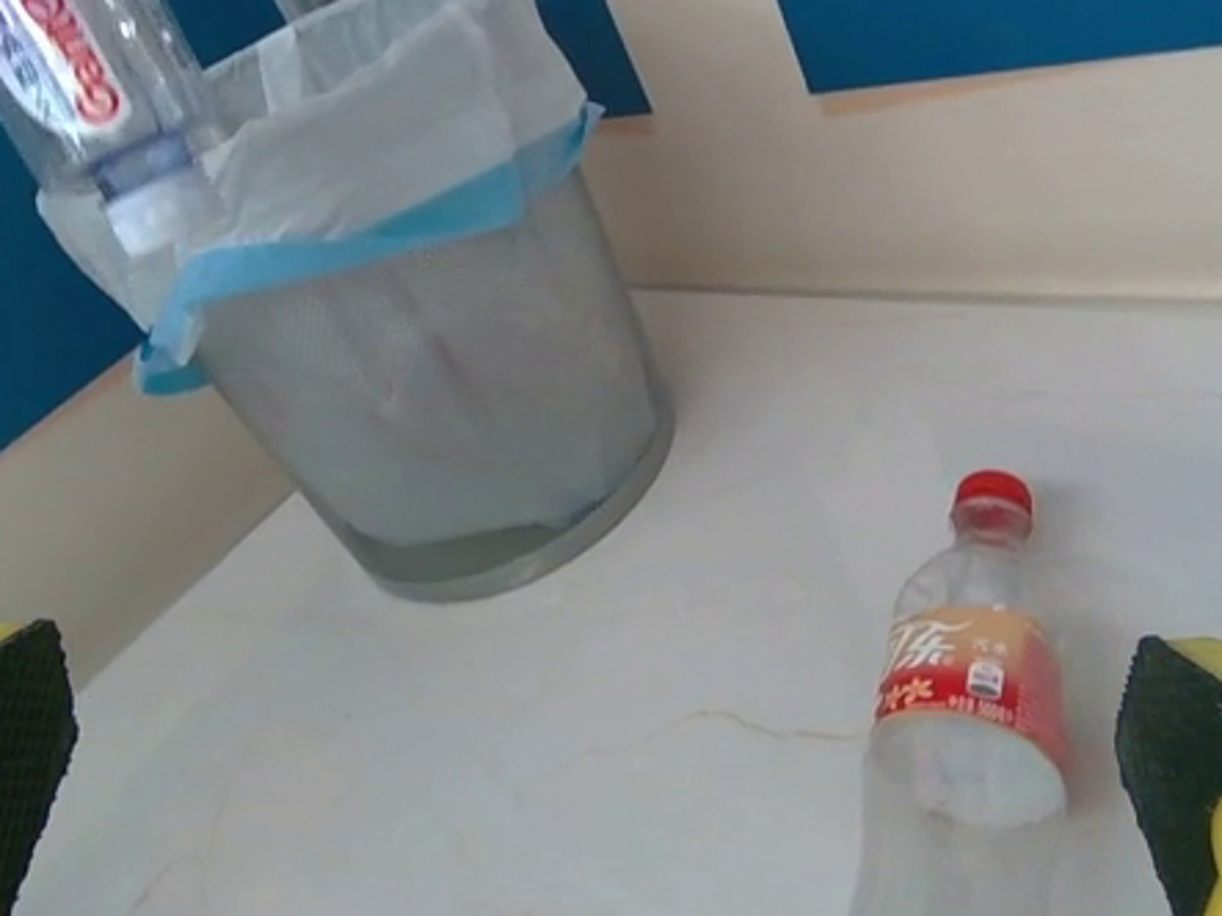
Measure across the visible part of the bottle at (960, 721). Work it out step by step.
True span ~ 5.6 cm
Endpoints: (879, 710), (1062, 735)
Span in the image = sqrt((1062 - 879)**2 + (735 - 710)**2) = 185 px
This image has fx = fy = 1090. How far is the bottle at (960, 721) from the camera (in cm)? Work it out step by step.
Distance from the camera = focal length * true span / span in the image = 1090 * 5.6 / 185 = 33.0 cm
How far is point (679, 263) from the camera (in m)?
0.81
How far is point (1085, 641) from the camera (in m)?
0.41
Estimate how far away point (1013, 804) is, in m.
0.36
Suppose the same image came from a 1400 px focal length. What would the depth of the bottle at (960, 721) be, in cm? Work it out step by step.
Distance from the camera = focal length * true span / span in the image = 1400 * 5.6 / 185 = 42.4 cm
